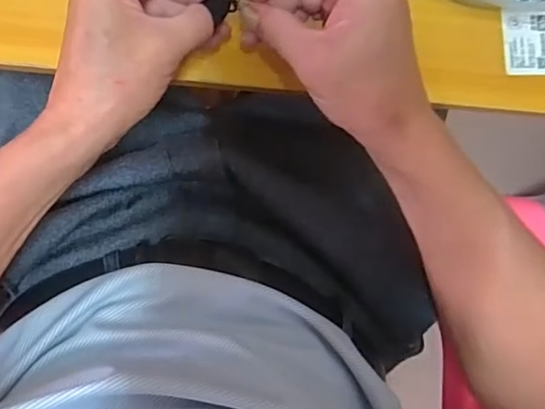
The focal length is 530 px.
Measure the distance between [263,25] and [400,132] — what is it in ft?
0.332

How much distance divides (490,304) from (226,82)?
219 millimetres

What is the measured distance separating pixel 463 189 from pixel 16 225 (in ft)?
0.830

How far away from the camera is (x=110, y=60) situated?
271mm

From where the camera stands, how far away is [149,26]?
27.8 cm

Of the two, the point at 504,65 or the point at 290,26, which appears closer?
the point at 290,26

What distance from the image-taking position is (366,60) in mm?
296

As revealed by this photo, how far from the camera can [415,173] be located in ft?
1.082

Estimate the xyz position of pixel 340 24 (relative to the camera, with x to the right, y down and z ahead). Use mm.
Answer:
(35, -99, 298)

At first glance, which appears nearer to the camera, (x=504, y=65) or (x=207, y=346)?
(x=207, y=346)

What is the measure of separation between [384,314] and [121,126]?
252 mm

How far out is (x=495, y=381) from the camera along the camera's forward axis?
1.233 ft

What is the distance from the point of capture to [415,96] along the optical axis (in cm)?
32.4

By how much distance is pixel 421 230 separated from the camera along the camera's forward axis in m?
0.363

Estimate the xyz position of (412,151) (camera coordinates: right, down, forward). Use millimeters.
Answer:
(76, -31, 322)

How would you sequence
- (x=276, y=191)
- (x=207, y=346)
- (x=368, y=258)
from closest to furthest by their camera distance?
(x=207, y=346)
(x=276, y=191)
(x=368, y=258)

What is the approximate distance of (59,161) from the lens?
0.273 m

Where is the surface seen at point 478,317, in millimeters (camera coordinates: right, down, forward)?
(123, 69, 368)

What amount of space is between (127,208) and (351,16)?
198 mm

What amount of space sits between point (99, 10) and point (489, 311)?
0.293m

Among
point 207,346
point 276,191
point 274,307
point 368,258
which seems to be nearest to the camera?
point 207,346

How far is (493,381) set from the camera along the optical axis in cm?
37.8
